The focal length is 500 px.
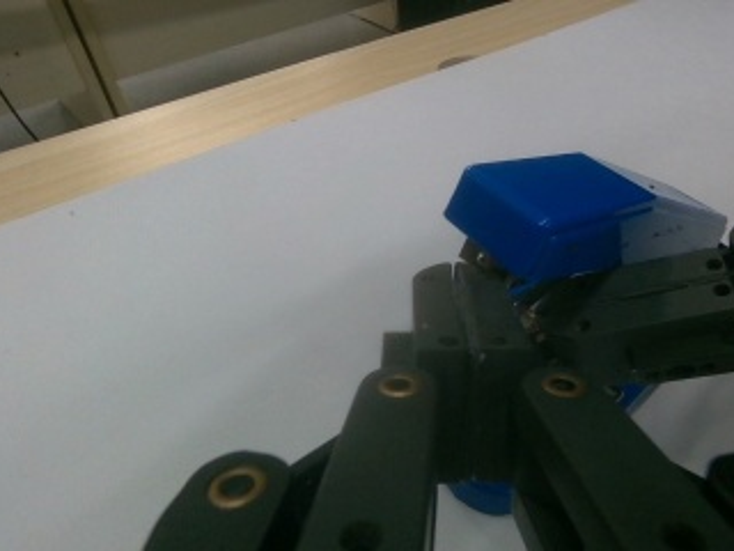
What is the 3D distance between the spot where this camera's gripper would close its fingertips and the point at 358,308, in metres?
0.066

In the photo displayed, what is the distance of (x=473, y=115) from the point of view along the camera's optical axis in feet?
0.859

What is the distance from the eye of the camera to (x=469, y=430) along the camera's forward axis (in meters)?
0.071

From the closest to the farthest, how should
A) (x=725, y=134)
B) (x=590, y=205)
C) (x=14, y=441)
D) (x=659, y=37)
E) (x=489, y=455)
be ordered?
(x=489, y=455), (x=590, y=205), (x=14, y=441), (x=725, y=134), (x=659, y=37)

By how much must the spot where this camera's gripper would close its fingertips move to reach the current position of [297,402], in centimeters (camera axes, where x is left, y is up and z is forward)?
(3.9, -3.0, 3.8)

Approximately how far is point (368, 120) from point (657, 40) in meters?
0.225

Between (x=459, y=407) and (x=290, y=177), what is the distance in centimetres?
17.5

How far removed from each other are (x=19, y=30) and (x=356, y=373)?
127.3 centimetres

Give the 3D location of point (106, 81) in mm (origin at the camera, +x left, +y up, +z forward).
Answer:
(614, 459, 1222)

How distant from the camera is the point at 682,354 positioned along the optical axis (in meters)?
0.096

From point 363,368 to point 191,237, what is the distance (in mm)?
93

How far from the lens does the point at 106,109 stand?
4.129ft

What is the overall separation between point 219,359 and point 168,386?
1.6 centimetres

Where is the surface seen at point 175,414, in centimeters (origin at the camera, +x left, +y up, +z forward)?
(5.6, -4.1, 15.0)

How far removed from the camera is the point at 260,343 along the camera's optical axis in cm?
16.6

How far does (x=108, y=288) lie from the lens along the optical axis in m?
0.185

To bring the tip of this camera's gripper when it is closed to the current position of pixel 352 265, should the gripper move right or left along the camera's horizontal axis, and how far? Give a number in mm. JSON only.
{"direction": "left", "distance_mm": 23}

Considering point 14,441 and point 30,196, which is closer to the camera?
point 14,441

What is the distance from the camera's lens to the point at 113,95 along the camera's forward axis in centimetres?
124.8

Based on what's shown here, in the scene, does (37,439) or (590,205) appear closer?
(590,205)

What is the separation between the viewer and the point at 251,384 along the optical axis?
0.510ft

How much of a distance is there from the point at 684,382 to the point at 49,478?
18.6cm

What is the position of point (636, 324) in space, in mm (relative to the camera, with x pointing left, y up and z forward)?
(-54, -10, 96)

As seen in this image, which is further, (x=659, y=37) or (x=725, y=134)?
(x=659, y=37)

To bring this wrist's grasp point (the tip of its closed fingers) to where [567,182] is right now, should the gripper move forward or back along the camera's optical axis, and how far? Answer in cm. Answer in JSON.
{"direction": "back", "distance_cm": 2.1}

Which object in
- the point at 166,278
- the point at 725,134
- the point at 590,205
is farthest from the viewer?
the point at 725,134

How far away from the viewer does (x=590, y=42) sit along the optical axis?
325 millimetres
